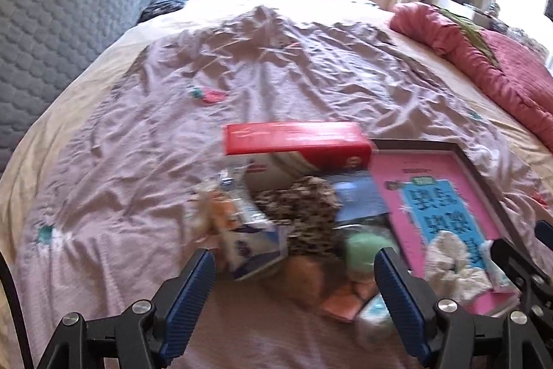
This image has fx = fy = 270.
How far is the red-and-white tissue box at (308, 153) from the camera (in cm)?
31.6
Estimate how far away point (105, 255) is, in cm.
23.7
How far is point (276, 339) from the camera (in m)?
0.217
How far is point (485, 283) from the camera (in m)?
0.225
